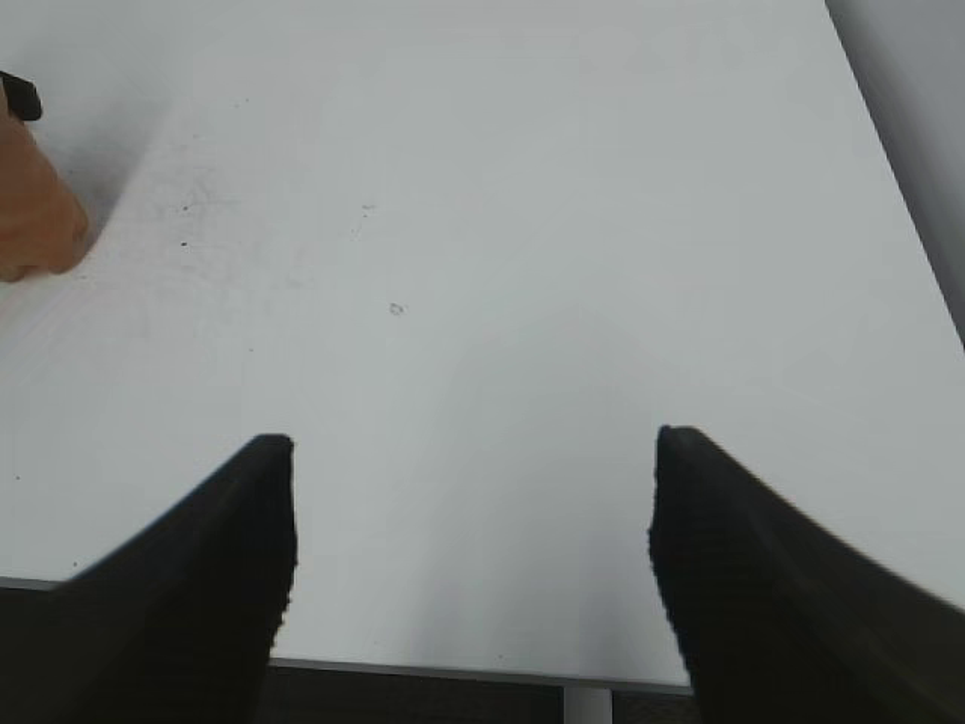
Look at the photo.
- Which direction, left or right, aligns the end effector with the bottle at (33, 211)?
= left
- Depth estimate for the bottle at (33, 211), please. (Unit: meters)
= 0.385
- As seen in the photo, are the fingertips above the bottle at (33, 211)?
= no
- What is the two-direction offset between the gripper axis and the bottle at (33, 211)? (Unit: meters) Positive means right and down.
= (-0.224, 0.028)
